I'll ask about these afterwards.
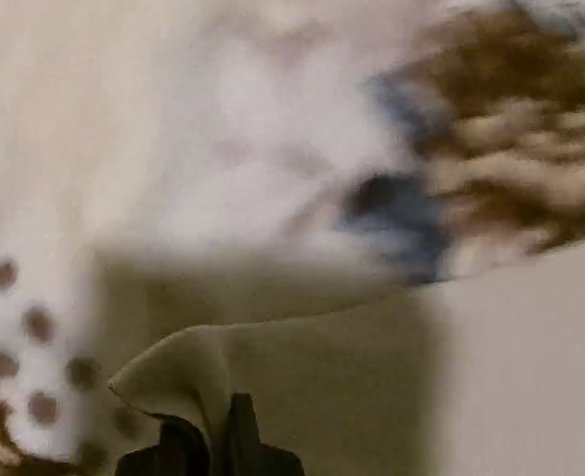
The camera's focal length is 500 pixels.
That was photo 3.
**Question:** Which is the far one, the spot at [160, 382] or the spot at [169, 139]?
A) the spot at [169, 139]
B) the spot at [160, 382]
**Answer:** A

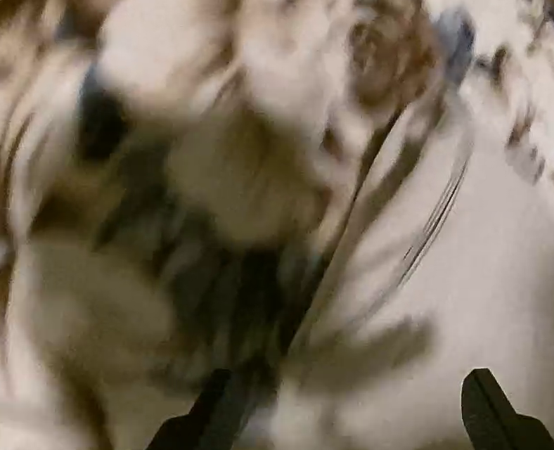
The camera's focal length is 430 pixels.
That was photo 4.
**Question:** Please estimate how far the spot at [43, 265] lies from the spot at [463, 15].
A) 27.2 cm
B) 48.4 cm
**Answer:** A

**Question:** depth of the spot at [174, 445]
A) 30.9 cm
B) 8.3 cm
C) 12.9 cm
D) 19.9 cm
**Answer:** B

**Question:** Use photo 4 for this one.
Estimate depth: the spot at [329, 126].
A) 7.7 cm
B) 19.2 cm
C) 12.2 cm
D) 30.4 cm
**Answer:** B

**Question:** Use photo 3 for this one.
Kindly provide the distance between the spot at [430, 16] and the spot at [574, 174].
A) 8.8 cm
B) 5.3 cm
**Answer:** A

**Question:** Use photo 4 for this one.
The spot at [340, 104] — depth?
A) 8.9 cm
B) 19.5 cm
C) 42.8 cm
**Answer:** B

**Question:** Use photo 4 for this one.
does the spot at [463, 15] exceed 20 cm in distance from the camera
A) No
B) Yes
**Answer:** B

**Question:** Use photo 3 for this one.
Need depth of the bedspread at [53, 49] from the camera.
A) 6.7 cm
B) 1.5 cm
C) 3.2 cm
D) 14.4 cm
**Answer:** D

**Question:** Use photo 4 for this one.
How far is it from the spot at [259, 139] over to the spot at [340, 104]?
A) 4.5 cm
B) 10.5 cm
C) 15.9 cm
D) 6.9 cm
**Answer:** A

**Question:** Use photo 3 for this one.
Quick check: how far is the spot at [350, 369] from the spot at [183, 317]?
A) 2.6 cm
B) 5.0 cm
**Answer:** B

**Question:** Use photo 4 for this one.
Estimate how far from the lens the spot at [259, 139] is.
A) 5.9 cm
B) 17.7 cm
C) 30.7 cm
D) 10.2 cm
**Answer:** B

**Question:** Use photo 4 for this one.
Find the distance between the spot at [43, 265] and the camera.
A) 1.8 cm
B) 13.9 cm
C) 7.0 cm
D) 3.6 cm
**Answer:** B

